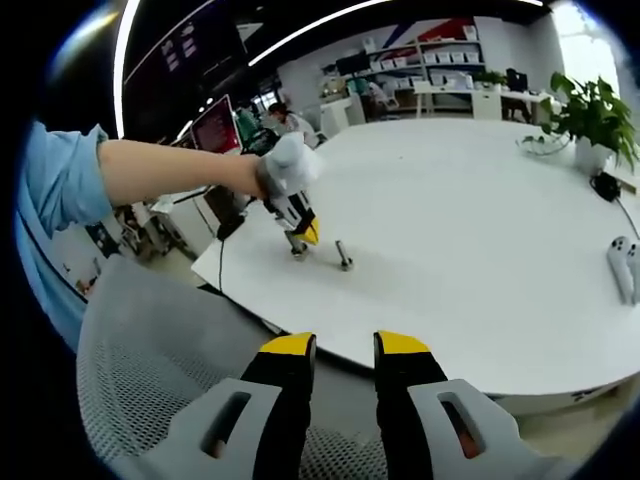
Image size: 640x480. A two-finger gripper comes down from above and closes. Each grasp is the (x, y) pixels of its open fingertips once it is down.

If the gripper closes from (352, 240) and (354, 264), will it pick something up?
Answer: No

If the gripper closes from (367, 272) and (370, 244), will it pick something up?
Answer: No

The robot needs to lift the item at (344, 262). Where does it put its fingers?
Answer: [[334, 259], [355, 256]]

